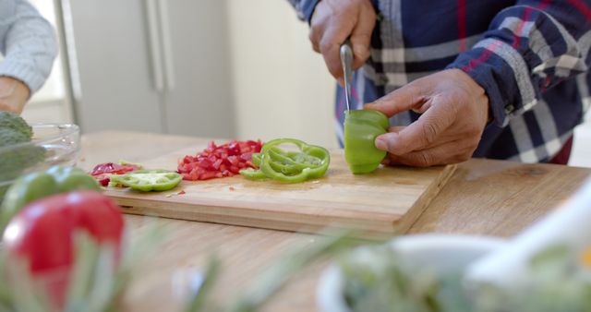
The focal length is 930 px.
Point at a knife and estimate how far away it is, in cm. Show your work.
Location: (347, 70)
Edge pixels: (346, 40), (349, 110)
Size in pixels = sqrt((349 - 346)**2 + (110 - 40)**2) = 70 px
True size ~ 8.5 cm
Depth = focal length * true size / size in pixels = 930 * 8.5 / 70 = 112.9 cm
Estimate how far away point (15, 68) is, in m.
1.192
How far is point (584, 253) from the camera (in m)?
0.649
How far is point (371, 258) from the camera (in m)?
0.635
